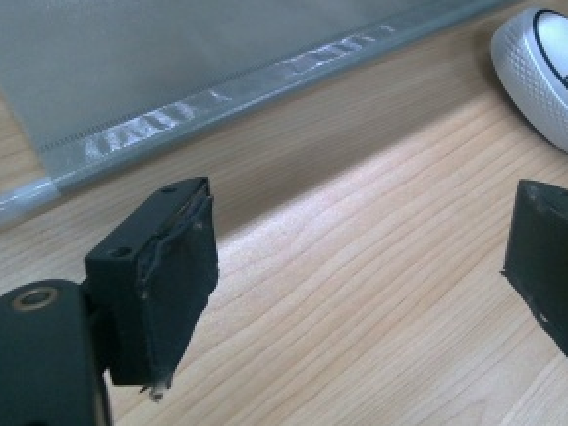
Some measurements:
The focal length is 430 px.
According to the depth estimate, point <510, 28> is 26.8 cm from the camera.
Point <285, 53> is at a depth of 26.6 cm.
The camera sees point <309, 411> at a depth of 19.6 cm.
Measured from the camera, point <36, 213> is 20.9 cm away.
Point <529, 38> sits 25.5 cm from the camera.
